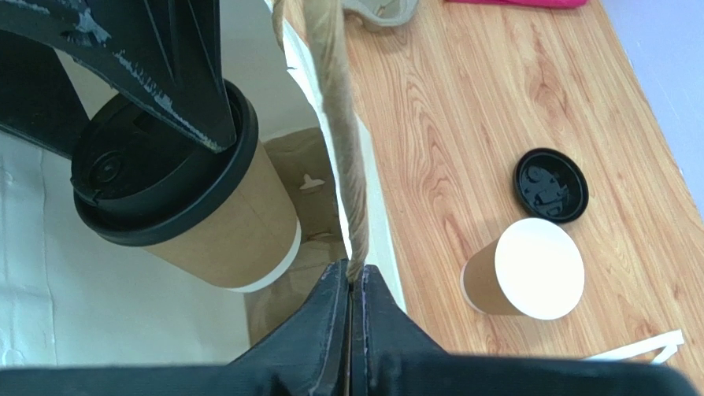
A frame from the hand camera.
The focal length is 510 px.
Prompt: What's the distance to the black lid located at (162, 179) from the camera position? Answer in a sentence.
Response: The photo places the black lid located at (162, 179) at a depth of 19.5 centimetres.

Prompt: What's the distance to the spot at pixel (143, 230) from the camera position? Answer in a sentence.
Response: The photo places the spot at pixel (143, 230) at a depth of 20.0 centimetres.

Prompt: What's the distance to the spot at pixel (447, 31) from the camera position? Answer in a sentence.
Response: The photo places the spot at pixel (447, 31) at a depth of 61.5 centimetres.

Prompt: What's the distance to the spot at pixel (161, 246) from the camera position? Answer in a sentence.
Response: The photo places the spot at pixel (161, 246) at a depth of 21.0 centimetres.

